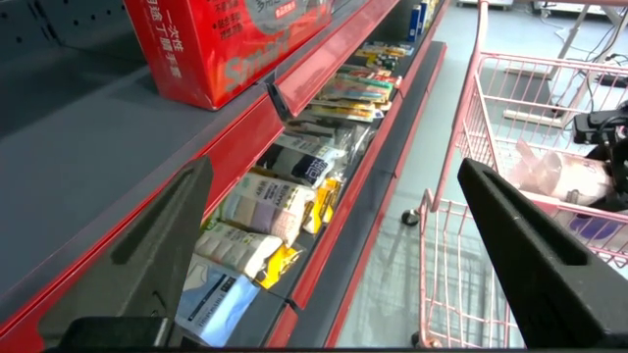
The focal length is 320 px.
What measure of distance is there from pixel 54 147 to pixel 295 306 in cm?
46.3

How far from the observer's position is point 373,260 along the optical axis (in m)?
1.217

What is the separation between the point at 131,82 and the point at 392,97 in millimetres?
913

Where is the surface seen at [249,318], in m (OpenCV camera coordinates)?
(-0.109, 0.231, 0.566)

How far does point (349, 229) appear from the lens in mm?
1161

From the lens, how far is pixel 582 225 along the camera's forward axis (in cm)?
47.0

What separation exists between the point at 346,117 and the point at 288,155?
0.323 m

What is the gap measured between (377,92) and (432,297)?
2.311 ft

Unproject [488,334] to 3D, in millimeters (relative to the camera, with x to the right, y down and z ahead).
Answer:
(546, 464, 1007)

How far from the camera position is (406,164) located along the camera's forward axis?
5.122ft

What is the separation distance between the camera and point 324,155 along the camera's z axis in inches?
28.33

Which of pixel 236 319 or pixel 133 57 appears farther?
pixel 236 319

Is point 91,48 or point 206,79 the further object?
point 91,48

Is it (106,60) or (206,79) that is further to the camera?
(106,60)

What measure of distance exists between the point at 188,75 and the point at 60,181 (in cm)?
11.8

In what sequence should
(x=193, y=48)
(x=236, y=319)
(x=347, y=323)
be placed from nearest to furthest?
(x=193, y=48), (x=236, y=319), (x=347, y=323)

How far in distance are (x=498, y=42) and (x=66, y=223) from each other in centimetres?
300.0

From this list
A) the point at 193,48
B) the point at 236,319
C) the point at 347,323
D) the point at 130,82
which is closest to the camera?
the point at 193,48

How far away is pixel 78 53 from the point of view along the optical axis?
0.403 m

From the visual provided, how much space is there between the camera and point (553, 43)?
2.564 m

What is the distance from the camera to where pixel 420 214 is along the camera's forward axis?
1.215 metres

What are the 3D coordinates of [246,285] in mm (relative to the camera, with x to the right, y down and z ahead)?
(-116, 179, 579)

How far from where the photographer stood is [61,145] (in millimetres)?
258
